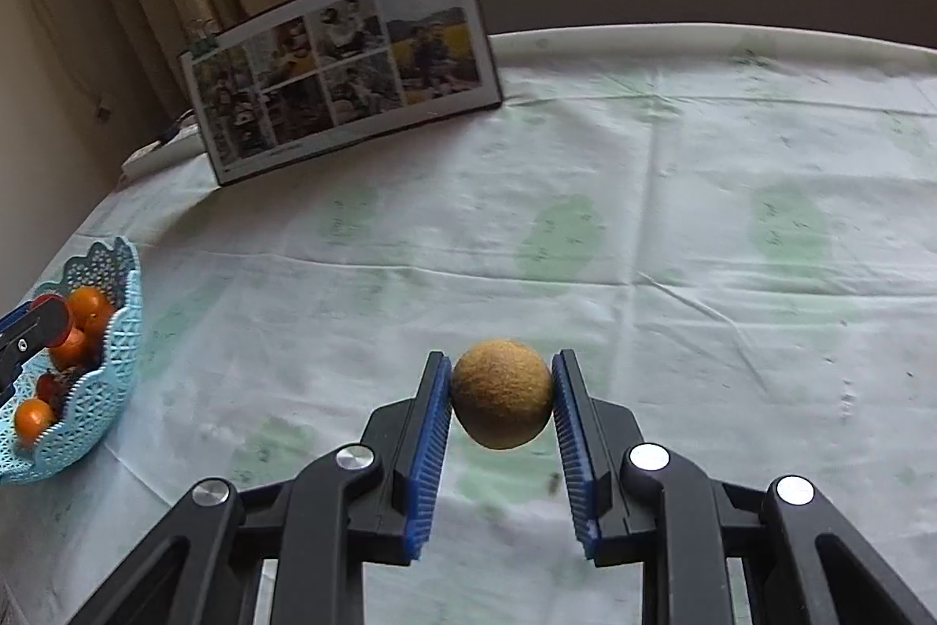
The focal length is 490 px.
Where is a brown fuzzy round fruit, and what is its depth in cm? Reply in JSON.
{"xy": [499, 389], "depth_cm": 10.8}
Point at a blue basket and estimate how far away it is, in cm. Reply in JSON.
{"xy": [101, 410], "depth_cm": 19.2}
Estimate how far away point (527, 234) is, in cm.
26.6
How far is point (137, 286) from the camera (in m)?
0.240
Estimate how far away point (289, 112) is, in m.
0.398
